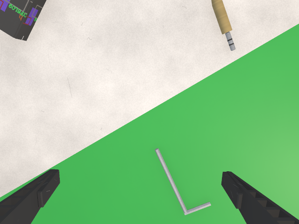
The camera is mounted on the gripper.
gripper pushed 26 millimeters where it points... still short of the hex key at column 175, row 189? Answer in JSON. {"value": true}
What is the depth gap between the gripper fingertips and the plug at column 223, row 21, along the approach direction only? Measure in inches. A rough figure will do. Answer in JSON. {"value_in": 2}
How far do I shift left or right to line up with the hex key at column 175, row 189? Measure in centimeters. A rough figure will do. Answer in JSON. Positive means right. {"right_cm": 3}
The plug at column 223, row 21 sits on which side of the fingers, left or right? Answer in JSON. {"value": "right"}
